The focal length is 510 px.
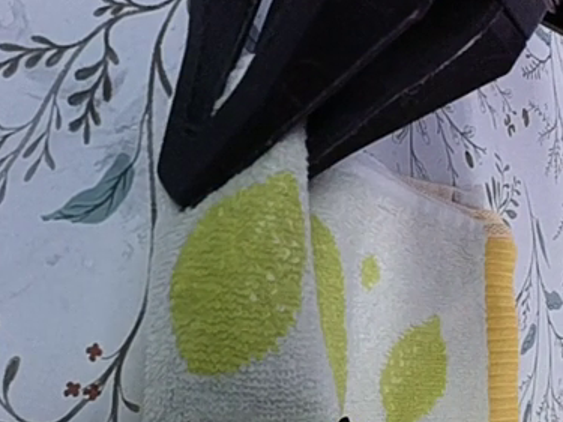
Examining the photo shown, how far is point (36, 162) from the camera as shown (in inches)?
4.34

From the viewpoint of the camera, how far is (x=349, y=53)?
8.6cm

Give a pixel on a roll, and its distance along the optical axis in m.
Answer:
(236,349), 0.094 m

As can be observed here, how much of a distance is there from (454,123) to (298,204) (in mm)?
145

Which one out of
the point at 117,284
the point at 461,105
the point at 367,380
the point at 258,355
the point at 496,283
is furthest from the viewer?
the point at 461,105

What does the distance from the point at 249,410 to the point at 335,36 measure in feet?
0.23

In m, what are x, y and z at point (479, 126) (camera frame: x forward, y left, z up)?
(0.235, -0.097, 0.040)

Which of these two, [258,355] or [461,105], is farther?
[461,105]

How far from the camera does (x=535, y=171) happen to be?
0.884 feet

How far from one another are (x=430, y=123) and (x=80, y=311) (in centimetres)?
15.8

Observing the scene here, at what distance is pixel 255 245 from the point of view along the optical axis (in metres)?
0.10

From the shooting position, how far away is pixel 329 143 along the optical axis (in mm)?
107

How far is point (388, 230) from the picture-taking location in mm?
154

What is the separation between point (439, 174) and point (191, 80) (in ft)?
0.43

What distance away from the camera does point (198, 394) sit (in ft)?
0.31

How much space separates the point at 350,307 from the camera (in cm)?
13.9

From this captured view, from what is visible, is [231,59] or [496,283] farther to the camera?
[496,283]

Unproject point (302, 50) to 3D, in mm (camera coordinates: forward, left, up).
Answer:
(85, -4, 27)
